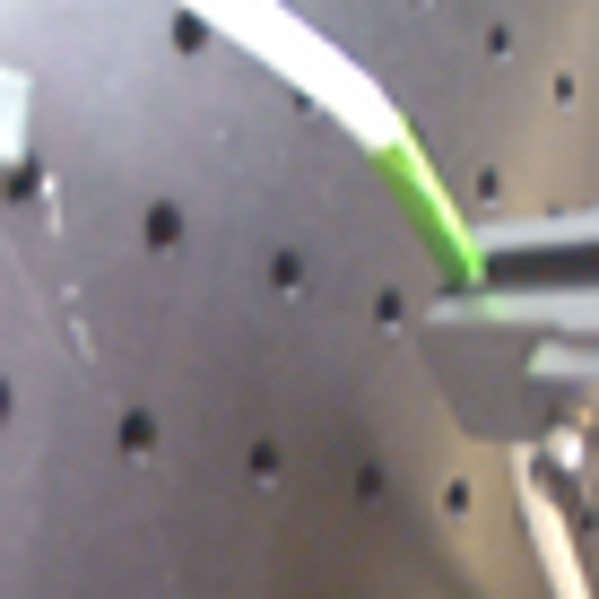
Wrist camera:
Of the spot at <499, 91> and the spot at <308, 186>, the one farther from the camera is the spot at <499, 91>.
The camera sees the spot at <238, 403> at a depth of 6 inches.
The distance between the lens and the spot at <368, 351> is 7 inches.
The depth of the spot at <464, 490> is 7 inches.
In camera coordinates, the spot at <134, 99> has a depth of 5 inches.
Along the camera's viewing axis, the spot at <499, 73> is 8 inches out.
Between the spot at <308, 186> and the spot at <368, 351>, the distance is 1 inch.
